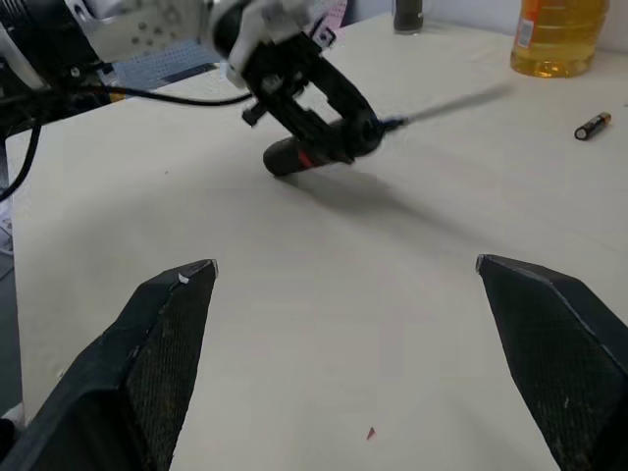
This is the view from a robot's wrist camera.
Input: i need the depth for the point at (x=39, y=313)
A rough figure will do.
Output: Around 29 cm
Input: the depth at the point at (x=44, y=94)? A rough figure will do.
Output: Around 26 cm
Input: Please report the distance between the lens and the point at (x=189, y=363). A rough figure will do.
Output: Around 8 cm
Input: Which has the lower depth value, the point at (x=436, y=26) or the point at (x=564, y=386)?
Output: The point at (x=564, y=386)
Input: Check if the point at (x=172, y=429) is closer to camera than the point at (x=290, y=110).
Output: Yes
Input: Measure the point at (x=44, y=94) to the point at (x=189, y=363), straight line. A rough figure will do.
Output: Around 27 cm
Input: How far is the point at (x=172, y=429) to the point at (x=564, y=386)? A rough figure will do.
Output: Around 7 cm
